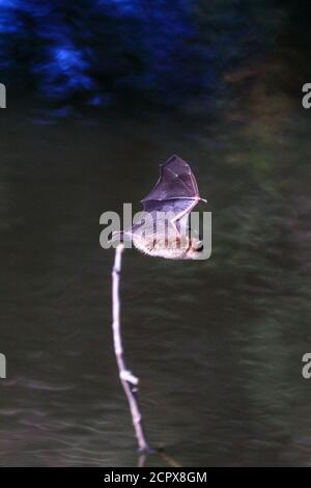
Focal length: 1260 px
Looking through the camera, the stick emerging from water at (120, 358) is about 32 inches away.
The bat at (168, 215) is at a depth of 39 inches.
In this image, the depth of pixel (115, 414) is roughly 36 inches.
